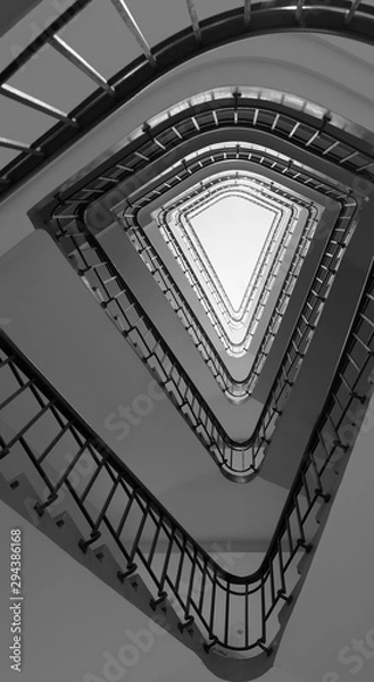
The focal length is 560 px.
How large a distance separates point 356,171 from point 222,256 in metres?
11.1

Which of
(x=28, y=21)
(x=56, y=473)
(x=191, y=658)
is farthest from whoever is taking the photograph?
(x=56, y=473)

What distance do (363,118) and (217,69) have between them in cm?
121

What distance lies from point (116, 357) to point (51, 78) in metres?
3.22

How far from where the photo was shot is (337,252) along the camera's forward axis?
6.48 meters

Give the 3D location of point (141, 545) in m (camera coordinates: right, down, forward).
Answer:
(-0.61, 2.72, 7.45)

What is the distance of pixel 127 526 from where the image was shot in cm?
738

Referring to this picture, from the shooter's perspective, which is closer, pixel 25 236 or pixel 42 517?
pixel 42 517

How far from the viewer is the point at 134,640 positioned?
350 centimetres

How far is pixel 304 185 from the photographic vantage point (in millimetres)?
8586

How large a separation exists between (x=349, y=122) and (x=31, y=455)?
352 centimetres

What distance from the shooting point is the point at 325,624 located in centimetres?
379

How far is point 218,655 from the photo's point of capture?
3.75 meters

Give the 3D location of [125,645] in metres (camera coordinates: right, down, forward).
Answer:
(-0.39, 1.92, 3.53)

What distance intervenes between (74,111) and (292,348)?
159 inches

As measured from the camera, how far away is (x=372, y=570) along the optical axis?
11.9 feet

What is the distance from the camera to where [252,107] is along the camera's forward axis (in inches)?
221

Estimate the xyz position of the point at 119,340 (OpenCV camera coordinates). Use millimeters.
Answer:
(-734, -6, 6113)

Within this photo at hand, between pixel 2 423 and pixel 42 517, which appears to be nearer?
pixel 42 517

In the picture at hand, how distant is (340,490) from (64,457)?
390 cm

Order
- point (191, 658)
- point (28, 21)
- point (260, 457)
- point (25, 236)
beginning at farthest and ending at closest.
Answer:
1. point (260, 457)
2. point (25, 236)
3. point (191, 658)
4. point (28, 21)

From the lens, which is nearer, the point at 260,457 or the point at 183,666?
the point at 183,666

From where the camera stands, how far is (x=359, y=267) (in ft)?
20.1
